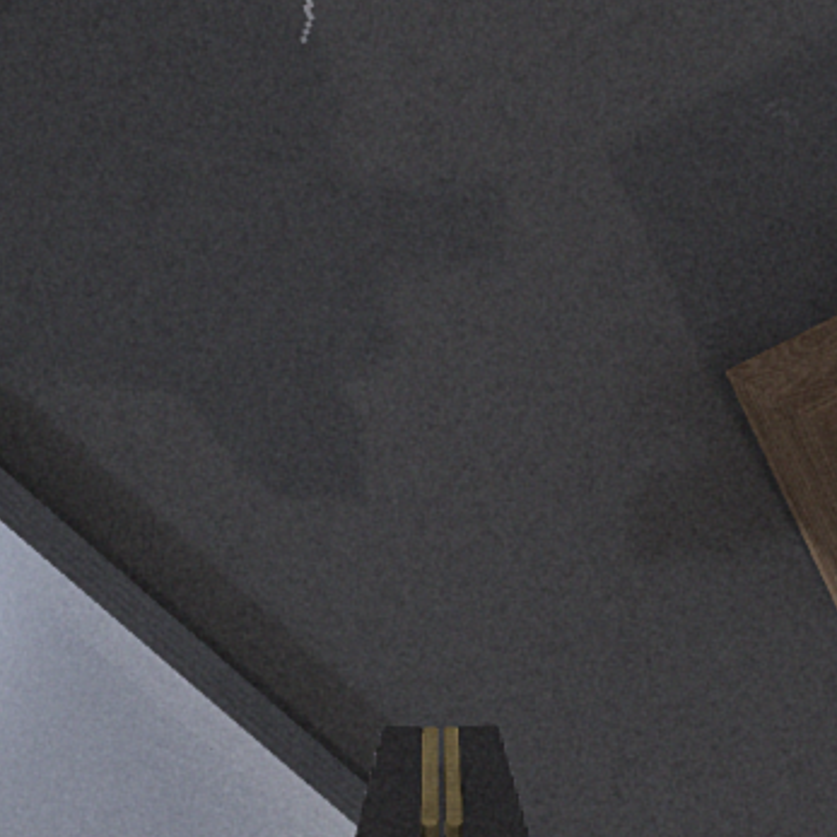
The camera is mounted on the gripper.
Q: Which way to the surface at x=75, y=775 from the tool tip, left or right?
Options: right | left
A: left
Q: Please report the distance between the fingertips and the surface at x=215, y=640.
Options: 29cm | 16cm | 5cm | 9cm
A: 5cm
Q: In the approach direction, what's the distance between the fingertips and the surface at x=75, y=775?
Options: 7cm | 4cm
A: 4cm
